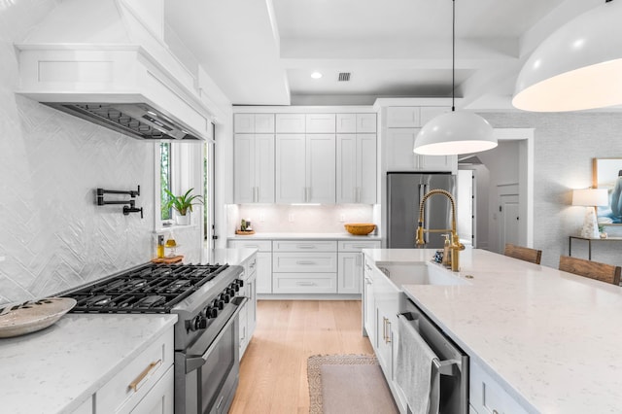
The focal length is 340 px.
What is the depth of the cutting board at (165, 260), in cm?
239.8
